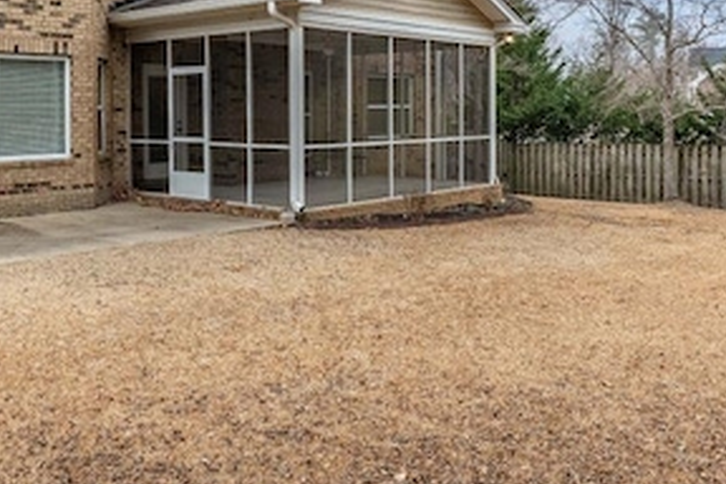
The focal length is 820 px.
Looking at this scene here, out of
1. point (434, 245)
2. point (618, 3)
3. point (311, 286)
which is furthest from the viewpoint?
point (618, 3)

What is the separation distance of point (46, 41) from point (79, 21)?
0.66m

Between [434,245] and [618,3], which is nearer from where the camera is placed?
[434,245]

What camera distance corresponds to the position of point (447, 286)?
7.64 metres

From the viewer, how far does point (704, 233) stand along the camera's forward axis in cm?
1149

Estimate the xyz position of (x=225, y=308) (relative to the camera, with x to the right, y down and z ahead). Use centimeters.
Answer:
(-109, 51, 662)

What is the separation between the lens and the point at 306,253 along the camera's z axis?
30.1ft

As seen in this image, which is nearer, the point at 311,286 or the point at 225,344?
the point at 225,344

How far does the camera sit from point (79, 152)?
12.1 meters

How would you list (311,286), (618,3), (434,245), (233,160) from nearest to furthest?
(311,286) → (434,245) → (233,160) → (618,3)

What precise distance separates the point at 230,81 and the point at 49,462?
10.4 metres

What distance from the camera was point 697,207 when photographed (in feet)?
48.5

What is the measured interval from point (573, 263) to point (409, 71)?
5.20 meters

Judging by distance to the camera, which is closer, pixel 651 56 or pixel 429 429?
pixel 429 429

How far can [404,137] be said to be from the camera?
42.5 feet

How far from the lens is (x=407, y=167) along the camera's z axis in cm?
1302

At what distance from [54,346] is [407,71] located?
859 cm

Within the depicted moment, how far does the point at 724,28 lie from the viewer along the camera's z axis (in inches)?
585

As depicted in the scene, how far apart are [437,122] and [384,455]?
9.88 meters

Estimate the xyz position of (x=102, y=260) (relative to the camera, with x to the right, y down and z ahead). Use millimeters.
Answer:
(-2659, 169, 8401)

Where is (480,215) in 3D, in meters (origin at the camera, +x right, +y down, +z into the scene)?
(1.82, -0.45, 12.91)

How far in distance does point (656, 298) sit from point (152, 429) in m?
4.68

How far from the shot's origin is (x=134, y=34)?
42.3ft
